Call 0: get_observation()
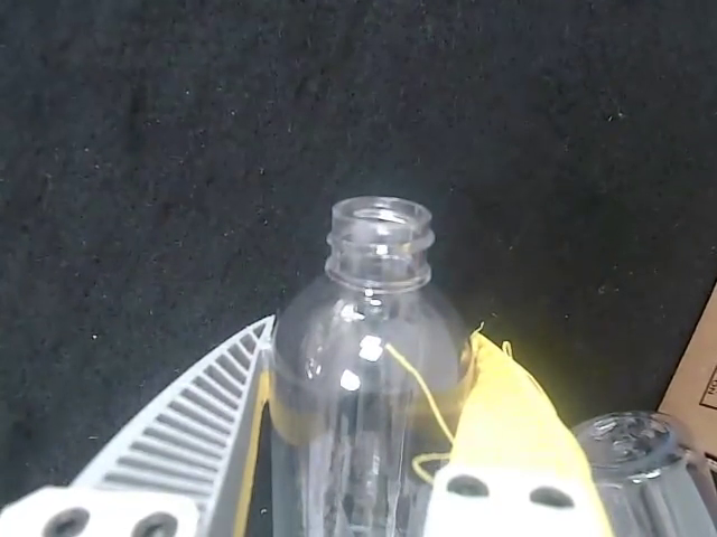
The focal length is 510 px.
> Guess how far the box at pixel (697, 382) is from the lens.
0.171 metres
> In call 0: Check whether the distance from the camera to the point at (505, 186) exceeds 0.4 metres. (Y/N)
N
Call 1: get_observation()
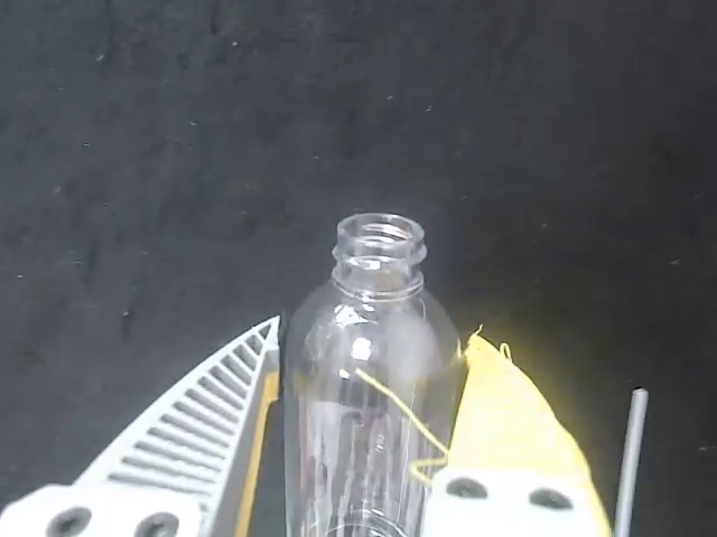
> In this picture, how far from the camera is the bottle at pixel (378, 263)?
0.113 metres
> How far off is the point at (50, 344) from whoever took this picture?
0.213 metres
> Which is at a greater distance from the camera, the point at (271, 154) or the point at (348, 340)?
the point at (271, 154)
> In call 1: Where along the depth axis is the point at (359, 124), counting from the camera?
0.195 metres
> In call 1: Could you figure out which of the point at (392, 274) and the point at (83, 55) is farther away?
the point at (83, 55)
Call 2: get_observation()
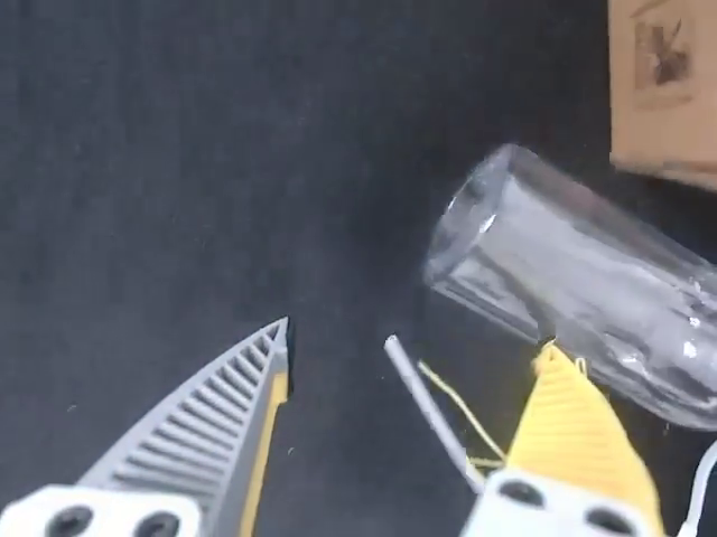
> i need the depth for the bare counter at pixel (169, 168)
0.156 metres
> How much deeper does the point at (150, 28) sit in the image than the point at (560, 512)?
0.076 metres
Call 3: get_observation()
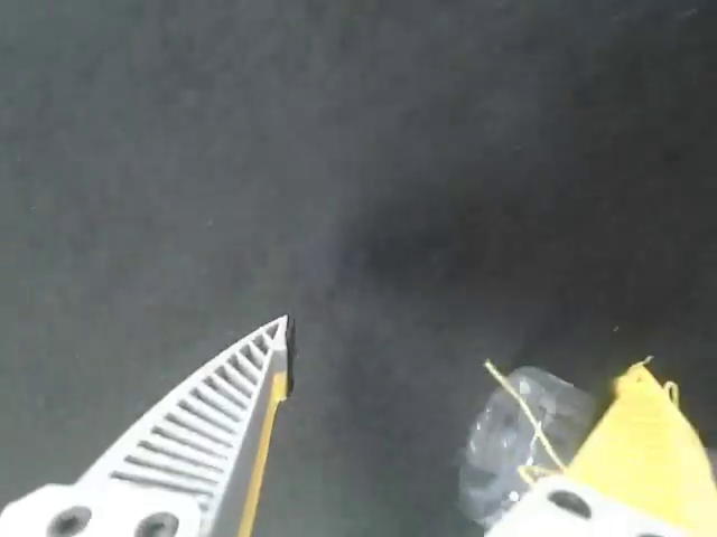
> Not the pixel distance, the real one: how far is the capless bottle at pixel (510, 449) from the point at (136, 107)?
0.145 metres
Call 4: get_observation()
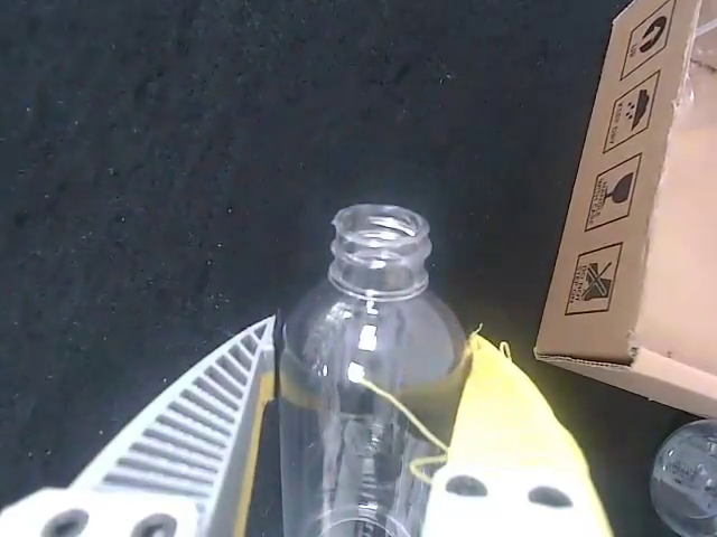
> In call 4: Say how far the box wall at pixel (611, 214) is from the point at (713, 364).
0.084 metres
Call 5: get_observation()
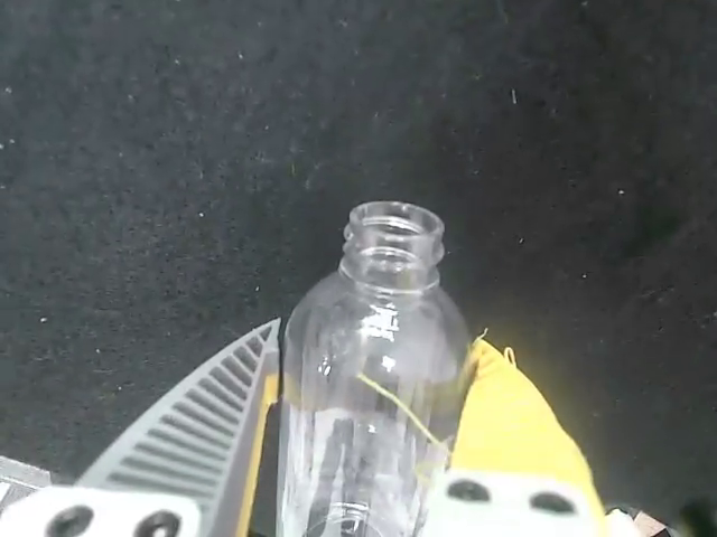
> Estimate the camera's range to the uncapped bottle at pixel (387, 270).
0.107 metres
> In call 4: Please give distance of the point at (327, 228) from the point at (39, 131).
0.106 metres
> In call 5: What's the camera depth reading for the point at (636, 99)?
0.128 metres
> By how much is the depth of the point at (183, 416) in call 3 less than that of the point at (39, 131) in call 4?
0.083 metres
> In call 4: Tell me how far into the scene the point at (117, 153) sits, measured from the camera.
0.181 metres
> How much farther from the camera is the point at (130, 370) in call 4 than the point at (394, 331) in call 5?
0.063 metres
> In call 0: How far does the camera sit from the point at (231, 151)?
0.168 metres
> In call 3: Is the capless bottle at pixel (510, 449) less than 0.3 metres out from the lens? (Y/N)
Y
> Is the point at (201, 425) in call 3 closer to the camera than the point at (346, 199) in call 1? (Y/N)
Y
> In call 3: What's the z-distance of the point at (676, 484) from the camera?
0.081 metres
